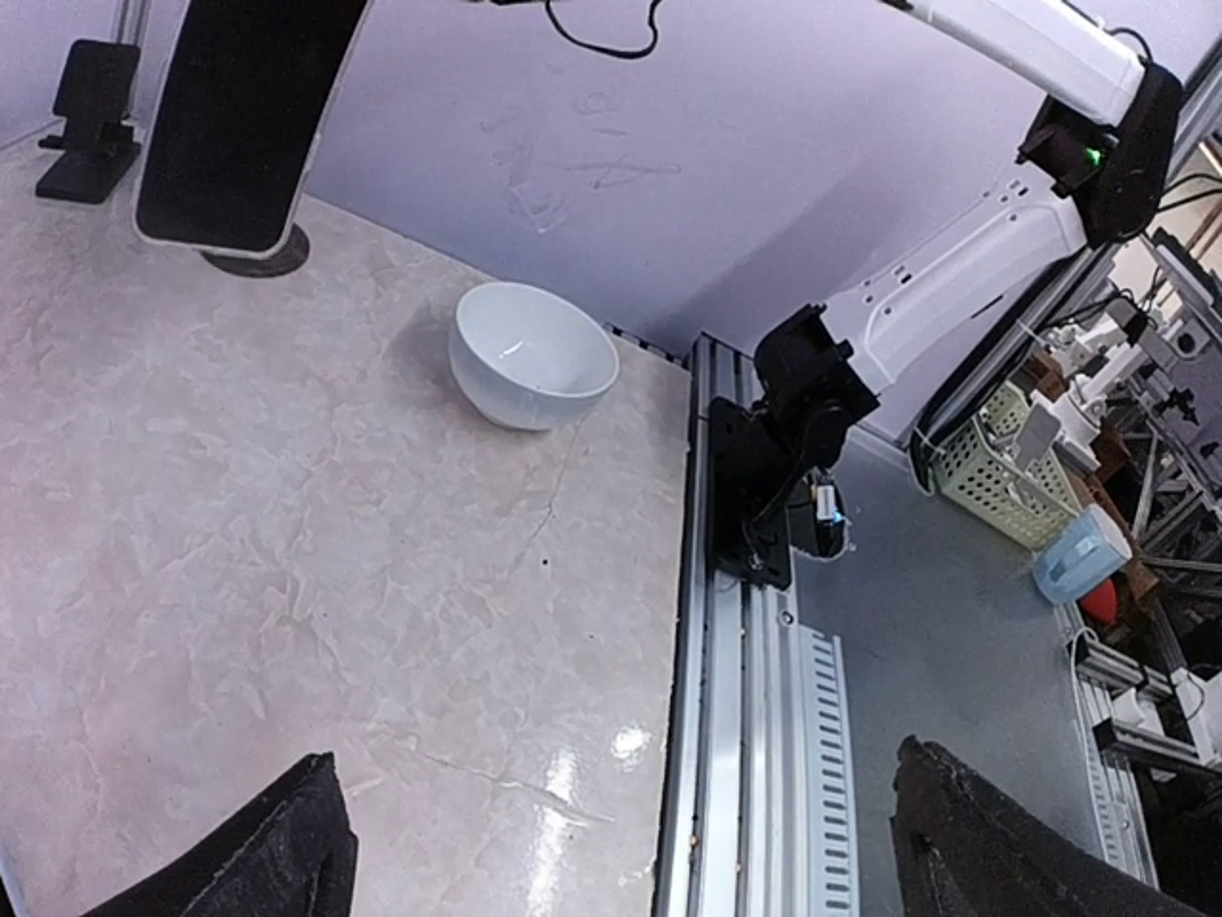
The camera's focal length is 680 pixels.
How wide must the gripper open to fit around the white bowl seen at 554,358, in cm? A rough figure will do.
Just about 11 cm.

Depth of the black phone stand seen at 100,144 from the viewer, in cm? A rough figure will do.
Close to 40 cm.

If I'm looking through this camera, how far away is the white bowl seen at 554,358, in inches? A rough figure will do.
It's about 19 in away.

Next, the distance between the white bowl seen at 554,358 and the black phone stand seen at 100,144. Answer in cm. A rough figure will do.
Just about 43 cm.

